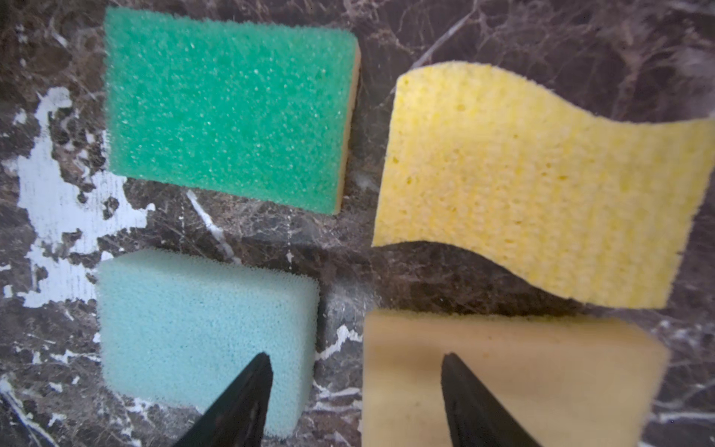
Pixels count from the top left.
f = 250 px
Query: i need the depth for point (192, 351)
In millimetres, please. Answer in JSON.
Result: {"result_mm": 125}
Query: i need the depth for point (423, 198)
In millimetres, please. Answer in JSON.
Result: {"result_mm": 102}
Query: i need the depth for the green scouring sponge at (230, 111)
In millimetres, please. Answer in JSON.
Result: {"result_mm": 110}
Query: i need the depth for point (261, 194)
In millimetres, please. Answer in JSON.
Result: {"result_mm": 114}
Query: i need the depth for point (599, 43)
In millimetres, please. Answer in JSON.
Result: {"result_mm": 106}
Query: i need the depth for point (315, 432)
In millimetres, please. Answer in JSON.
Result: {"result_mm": 157}
